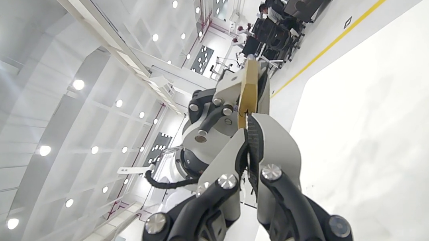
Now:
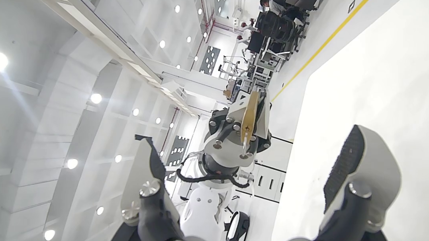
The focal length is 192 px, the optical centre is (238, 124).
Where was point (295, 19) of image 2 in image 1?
[291, 29]
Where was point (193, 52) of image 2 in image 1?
[186, 50]
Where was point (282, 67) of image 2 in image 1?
[274, 74]
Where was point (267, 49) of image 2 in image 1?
[261, 55]
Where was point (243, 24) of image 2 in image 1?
[240, 28]
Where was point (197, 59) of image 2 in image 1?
[189, 57]
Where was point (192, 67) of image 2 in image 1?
[184, 64]
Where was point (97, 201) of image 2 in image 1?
[67, 193]
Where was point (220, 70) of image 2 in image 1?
[211, 71]
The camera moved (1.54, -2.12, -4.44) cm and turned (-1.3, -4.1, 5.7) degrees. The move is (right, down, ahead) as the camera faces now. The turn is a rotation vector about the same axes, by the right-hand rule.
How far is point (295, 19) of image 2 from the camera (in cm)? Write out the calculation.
Same point in image 1: (291, 29)
Lens distortion: small
Without the rotation = (291, 29) rotated by (1.3, 4.1, -5.7) degrees = (296, 16)
Parallax in y = 16 − 19 = -3 px, too small to triangulate
Estimated depth ≈ 483.7 cm
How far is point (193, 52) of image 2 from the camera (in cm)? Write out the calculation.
Same point in image 1: (186, 50)
Lens distortion: small
Without the rotation = (186, 50) rotated by (1.3, 4.1, -5.7) degrees = (193, 51)
Parallax in y = 51 − 52 = -1 px, too small to triangulate
Estimated depth ≈ 761.8 cm
